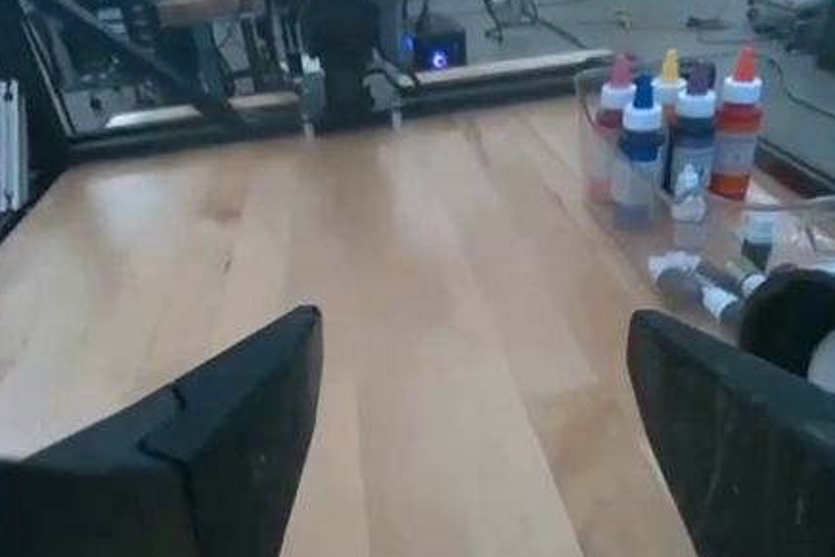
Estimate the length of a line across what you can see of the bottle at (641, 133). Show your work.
True size ≈ 11.2 cm
Opposite edges: (628, 228), (649, 78)
Size in the image = √((649 - 628)² + (228 - 78)²) = 151 px
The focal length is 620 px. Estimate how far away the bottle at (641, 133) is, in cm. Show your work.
Depth = focal length × true size / size in the image = 620 × 11.2 / 151 = 46.0 cm
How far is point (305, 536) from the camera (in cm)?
28.2
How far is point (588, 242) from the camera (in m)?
0.47
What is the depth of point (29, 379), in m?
0.40
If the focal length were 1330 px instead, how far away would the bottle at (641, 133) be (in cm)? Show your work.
Depth = focal length × true size / size in the image = 1330 × 11.2 / 151 = 98.6 cm
